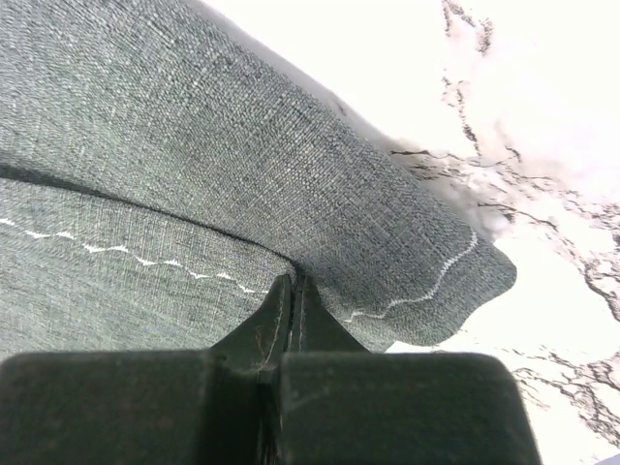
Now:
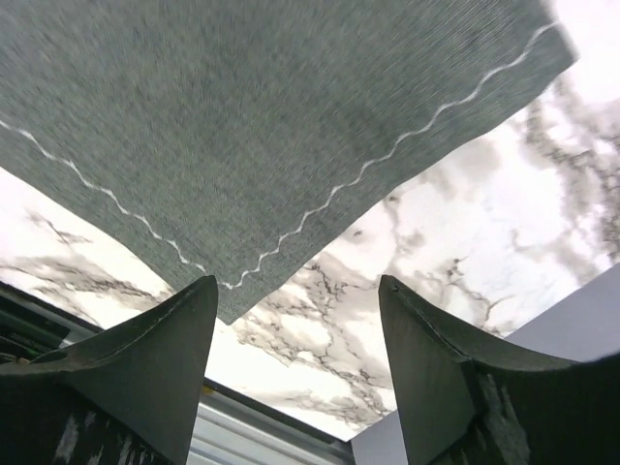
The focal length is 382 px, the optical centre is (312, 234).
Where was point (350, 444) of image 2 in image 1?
out of view
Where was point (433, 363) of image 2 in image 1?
on the gripper
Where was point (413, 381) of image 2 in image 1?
on the gripper
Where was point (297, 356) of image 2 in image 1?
out of view
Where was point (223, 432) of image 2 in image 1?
out of view
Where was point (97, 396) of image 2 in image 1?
on the gripper
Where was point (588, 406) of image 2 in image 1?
on the gripper
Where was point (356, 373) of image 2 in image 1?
out of view
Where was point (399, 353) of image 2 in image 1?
on the gripper
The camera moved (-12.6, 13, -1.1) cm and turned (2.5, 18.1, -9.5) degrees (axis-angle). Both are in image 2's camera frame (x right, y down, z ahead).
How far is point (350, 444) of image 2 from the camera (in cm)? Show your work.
In image 1: out of view, so can't triangulate
Depth ≈ 36.6 cm
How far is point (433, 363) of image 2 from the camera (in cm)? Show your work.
In image 1: it moves with the camera, so can't triangulate
Depth ≈ 8.2 cm
